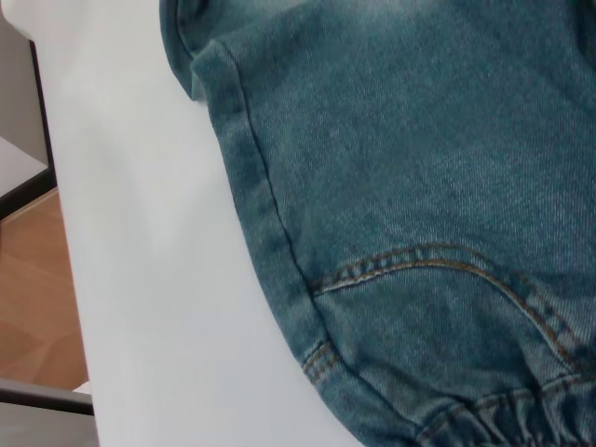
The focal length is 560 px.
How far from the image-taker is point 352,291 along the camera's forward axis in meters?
0.25

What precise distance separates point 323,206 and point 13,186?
1282 millimetres

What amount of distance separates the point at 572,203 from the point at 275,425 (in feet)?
0.51

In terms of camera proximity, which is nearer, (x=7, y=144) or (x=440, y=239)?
(x=440, y=239)

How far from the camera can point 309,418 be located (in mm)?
243

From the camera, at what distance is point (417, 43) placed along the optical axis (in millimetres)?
290

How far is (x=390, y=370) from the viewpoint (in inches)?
9.29

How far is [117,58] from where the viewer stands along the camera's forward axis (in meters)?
0.38

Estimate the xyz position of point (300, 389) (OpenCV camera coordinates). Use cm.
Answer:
(-0.2, 7.3, 24.9)

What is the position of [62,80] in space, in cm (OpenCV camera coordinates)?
(-16.4, -9.8, 38.7)

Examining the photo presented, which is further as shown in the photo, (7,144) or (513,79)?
(7,144)

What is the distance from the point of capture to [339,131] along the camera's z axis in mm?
286

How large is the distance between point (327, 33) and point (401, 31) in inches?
1.62

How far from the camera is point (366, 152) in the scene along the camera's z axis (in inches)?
10.91

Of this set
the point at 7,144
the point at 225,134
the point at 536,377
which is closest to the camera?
the point at 536,377

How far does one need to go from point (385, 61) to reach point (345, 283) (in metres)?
0.12

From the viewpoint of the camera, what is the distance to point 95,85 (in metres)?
0.37
